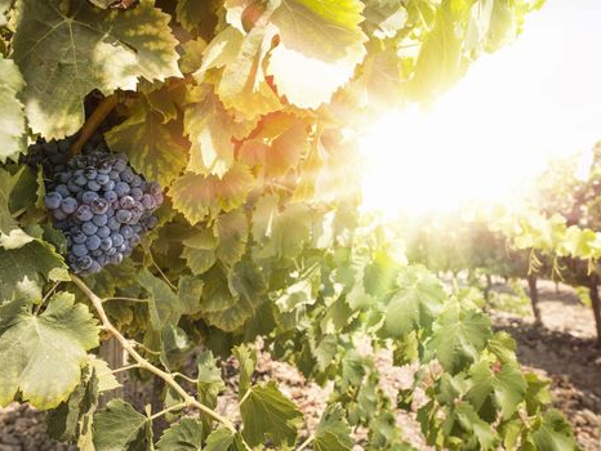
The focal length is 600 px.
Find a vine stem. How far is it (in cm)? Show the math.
Location: (146, 362)
Opposite edges: (72, 280), (235, 433)
Apparent size = √((235 − 72)² + (433 − 280)²) = 224 px
True size ≈ 23.6 cm
Depth = focal length × true size / apparent size = 600 × 23.6 / 224 = 63.2 cm
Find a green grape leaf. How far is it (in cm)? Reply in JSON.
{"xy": [31, 353], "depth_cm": 55.0}
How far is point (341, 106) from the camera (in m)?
0.707
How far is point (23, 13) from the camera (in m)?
0.538
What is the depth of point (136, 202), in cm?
66.8
